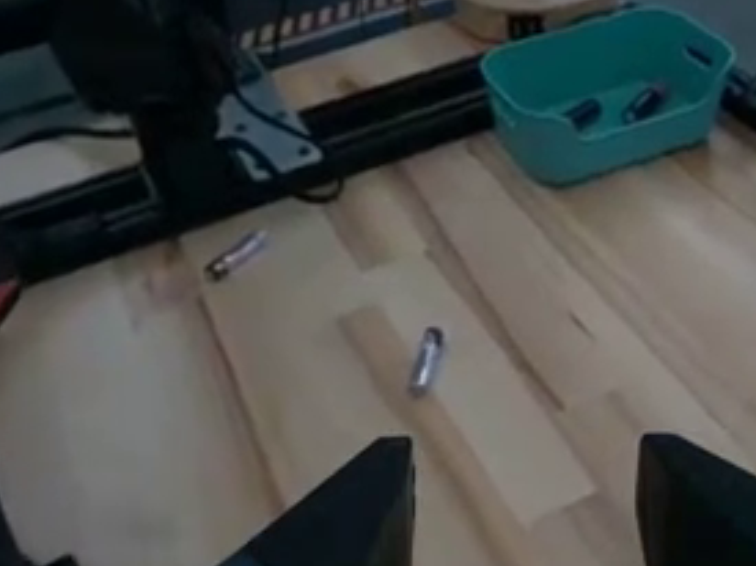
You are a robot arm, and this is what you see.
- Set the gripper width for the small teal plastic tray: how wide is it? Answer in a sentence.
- The width across the small teal plastic tray works out to 0.165m.
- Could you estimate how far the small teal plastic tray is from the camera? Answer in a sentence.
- In this image, the depth of the small teal plastic tray is roughly 0.646m.
